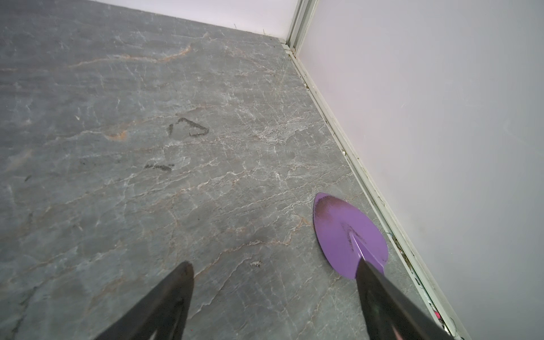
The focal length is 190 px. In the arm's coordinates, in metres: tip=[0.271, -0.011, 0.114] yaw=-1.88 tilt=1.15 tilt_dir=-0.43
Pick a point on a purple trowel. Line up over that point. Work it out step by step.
Purple trowel: pixel (347, 232)
Going straight down, the gripper lands at: (243, 295)
Offset right in the picture ≈ 0.109 m
Offset up in the picture ≈ 0.057 m
Picture right, in the arm's axes = (cos(yaw), sin(yaw)) = (cos(-1.88), sin(-1.88)) = (-0.304, -0.953)
Picture up, in the arm's axes = (-sin(yaw), cos(yaw)) = (0.953, -0.304)
Move = offset right · picture right + offset up · picture up = 0.109 · (-0.304, -0.953) + 0.057 · (0.953, -0.304) = (0.021, -0.121) m
Goal = tip + move = (0.271, -0.011) + (0.021, -0.121) = (0.292, -0.132) m
Length of the move = √(0.021² + (-0.121)²) = 0.123 m
Lined up to begin with (within 0.02 m)? 0.123 ≥ 0.02, so no
